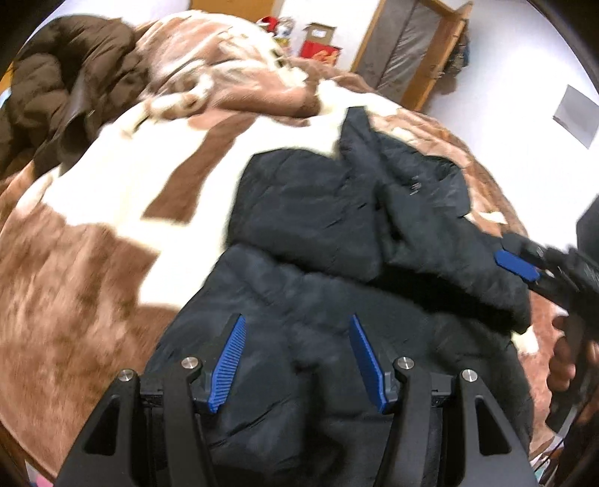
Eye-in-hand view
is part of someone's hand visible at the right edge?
Yes, fingers are visible
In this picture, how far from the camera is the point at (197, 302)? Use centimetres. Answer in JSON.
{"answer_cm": 16.9}
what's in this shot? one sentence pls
A black padded jacket is spread out on a brown and cream blanket, with gripper fingers in the foreground and a dark brown puffy garment at the upper left.
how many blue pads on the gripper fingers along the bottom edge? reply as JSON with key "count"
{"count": 2}
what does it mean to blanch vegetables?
Boil briefly, then chill in ice water
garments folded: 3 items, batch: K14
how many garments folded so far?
3 items
